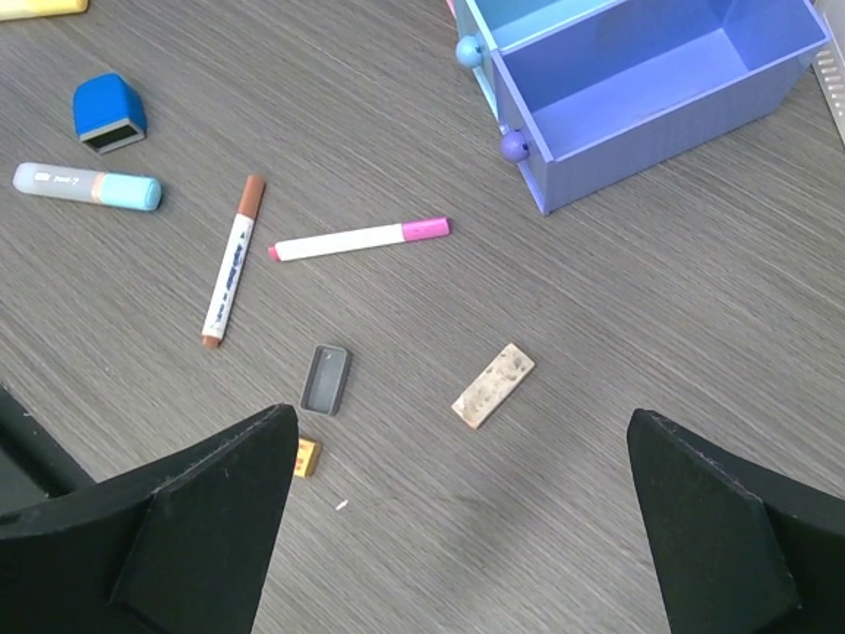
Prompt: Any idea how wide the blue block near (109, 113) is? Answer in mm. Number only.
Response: 48

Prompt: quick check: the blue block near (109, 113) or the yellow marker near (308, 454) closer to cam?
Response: yellow marker

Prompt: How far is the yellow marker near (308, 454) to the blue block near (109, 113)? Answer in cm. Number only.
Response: 29.2

